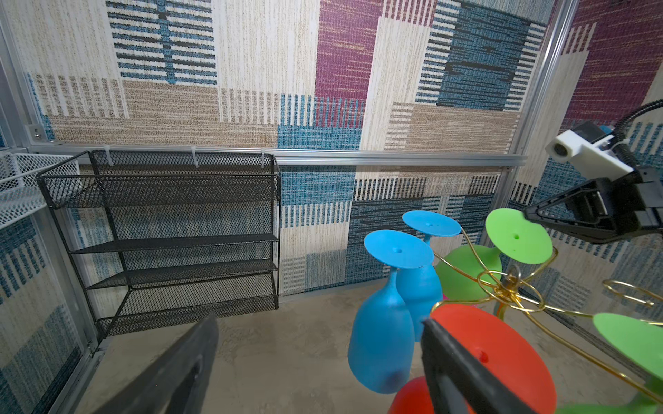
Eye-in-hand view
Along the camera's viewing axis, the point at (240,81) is 46.9 cm out.
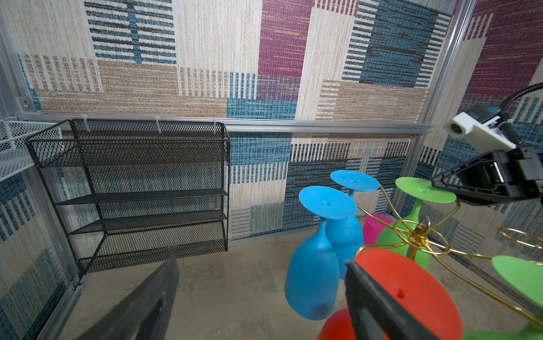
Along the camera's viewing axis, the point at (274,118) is 58.1 cm out.
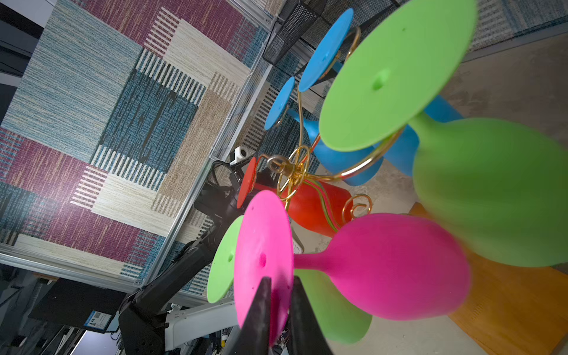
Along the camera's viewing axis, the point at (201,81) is 71.1 cm out.
